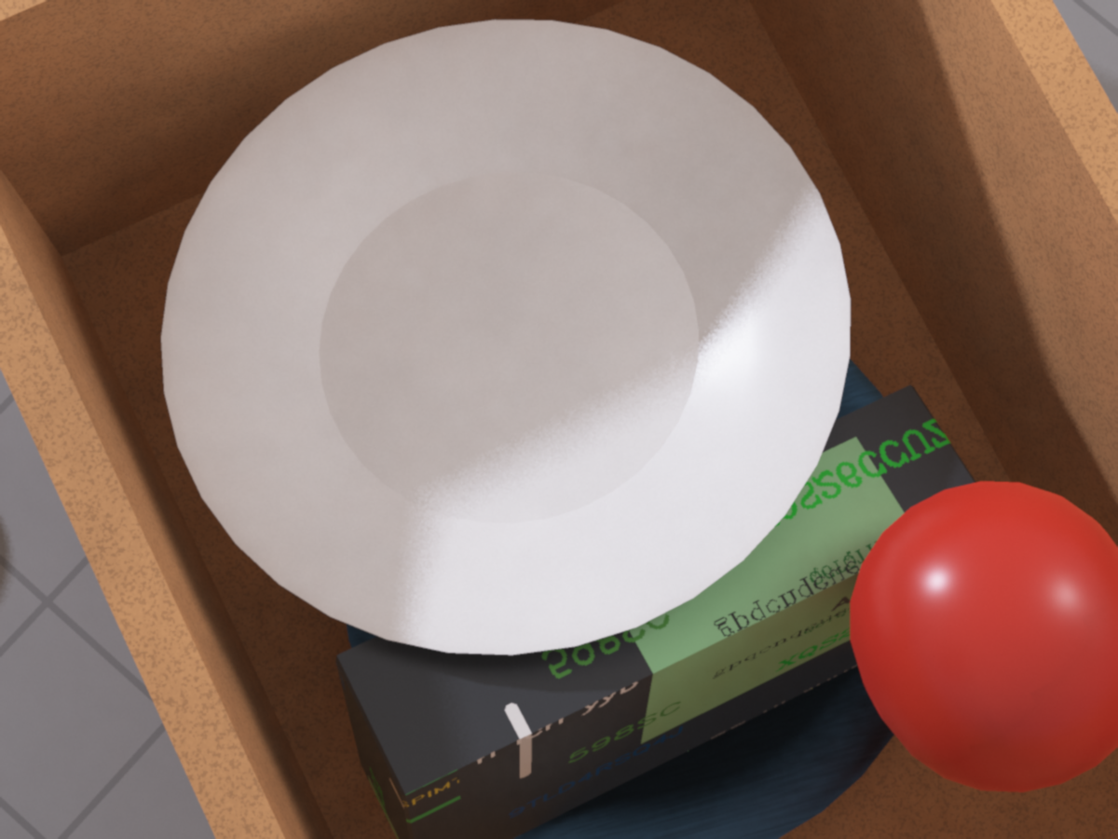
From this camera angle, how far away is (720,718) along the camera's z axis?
1.914 ft

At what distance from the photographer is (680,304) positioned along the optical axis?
0.553 m

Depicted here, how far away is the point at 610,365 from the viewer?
548mm

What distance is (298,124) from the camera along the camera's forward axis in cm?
56.4

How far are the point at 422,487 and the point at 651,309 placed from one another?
0.077m

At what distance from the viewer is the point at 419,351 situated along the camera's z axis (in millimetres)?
553

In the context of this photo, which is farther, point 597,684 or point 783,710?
point 783,710

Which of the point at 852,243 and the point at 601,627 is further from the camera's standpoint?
the point at 852,243

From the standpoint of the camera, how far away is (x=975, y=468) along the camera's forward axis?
645mm

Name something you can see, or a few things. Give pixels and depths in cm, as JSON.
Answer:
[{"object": "box", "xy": [649, 677], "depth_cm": 51.4}]

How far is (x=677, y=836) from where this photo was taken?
0.606m

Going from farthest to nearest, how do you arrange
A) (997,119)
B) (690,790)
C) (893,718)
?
(690,790) → (997,119) → (893,718)

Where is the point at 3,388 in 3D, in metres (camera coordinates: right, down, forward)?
(-0.171, -0.010, 0.642)

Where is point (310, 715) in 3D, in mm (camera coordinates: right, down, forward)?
(-74, 88, 622)

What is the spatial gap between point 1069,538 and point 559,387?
141 millimetres

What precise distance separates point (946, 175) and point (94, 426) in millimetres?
248

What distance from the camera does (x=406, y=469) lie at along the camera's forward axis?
541 millimetres

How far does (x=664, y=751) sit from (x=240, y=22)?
23.1 centimetres
